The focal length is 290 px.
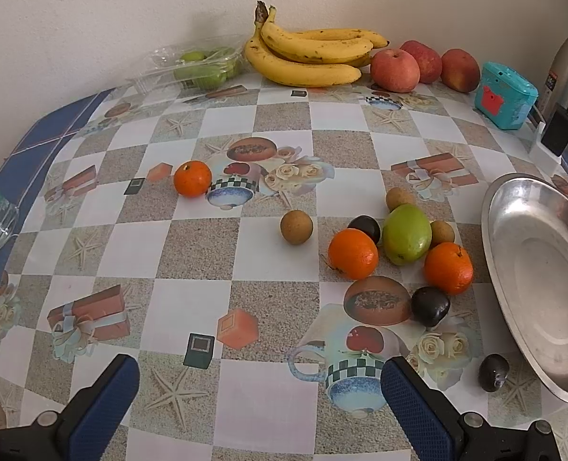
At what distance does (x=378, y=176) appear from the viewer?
10.84 inches

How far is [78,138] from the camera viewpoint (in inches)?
14.46

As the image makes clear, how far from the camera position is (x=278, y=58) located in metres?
0.375

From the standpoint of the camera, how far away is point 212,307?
207 millimetres

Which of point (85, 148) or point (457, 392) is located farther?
point (85, 148)

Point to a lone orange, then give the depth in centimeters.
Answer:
(191, 179), 25.4 centimeters

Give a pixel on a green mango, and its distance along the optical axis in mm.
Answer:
(406, 233), 199 mm

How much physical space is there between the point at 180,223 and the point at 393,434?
0.245 metres

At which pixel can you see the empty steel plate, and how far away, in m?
(504, 202), 0.235 m

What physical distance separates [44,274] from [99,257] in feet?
0.266

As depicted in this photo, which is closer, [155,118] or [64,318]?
[64,318]

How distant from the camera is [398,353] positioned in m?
0.179

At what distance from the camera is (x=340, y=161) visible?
291 mm

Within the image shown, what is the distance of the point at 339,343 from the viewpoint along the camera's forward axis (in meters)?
0.186

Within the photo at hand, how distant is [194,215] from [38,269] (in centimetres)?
19.7

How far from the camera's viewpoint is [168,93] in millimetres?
422

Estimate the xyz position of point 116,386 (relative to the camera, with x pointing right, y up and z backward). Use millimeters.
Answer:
(-55, -51, -75)

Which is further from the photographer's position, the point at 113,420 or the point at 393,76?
the point at 393,76

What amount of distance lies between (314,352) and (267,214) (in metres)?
0.125

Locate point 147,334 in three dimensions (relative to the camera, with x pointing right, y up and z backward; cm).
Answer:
(-10.4, -7.8, -19.5)
